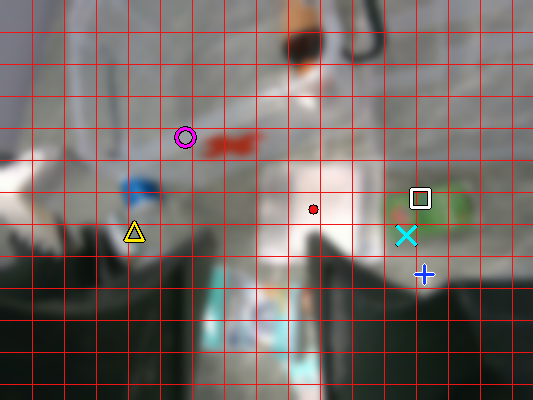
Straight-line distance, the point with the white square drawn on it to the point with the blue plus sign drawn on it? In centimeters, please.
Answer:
6.1
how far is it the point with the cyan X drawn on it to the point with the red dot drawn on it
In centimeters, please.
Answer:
7.9
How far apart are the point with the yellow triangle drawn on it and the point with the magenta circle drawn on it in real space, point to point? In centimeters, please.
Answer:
22.2
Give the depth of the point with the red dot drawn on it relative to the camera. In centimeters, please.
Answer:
28.3
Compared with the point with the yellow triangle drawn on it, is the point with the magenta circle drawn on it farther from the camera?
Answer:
no
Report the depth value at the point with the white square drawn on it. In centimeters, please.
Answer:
24.0
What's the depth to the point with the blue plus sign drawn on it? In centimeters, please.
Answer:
25.2
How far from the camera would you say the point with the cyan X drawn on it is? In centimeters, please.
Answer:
24.1
